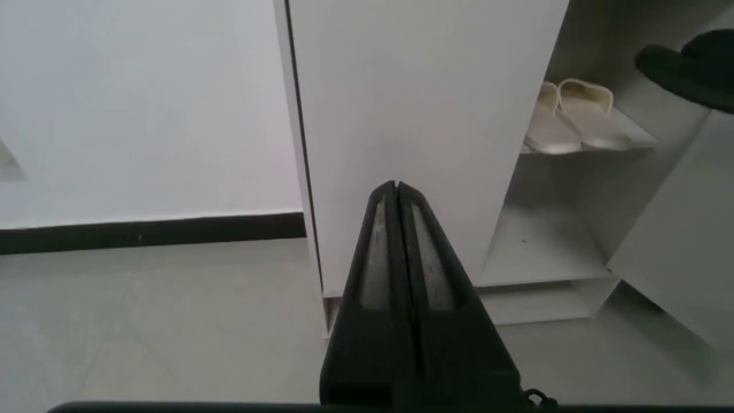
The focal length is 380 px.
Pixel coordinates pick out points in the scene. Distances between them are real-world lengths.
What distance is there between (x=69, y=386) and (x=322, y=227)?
568 mm

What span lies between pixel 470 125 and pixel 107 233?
0.804m

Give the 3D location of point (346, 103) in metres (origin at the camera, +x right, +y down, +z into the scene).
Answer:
(-0.018, -0.105, 0.371)

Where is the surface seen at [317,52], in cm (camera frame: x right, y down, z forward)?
(-4.3, -14.1, 33.4)

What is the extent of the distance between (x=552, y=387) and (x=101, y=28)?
0.943 m

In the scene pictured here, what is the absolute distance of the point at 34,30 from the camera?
0.567m

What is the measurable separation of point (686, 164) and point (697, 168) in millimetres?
12

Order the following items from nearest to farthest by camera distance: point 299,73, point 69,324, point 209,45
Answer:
point 299,73 → point 209,45 → point 69,324

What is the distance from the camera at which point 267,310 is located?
74.9 centimetres

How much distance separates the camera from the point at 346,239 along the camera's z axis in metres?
0.496

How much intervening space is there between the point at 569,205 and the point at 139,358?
87.6 cm

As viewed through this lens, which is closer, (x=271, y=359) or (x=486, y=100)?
(x=486, y=100)

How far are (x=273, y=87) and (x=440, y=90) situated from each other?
370mm

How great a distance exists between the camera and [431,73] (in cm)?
36.3

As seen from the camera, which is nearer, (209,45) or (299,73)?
(299,73)

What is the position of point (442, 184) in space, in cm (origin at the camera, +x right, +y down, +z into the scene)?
(9.3, -3.3, 45.7)

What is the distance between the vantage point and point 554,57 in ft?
2.201

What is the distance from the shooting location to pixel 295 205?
2.700ft

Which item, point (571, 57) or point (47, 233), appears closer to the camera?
point (571, 57)

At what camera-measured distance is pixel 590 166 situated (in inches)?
27.83

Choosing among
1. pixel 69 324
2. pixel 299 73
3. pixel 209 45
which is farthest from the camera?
pixel 69 324

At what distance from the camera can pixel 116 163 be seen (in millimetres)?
724

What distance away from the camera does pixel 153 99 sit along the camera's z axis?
0.646m
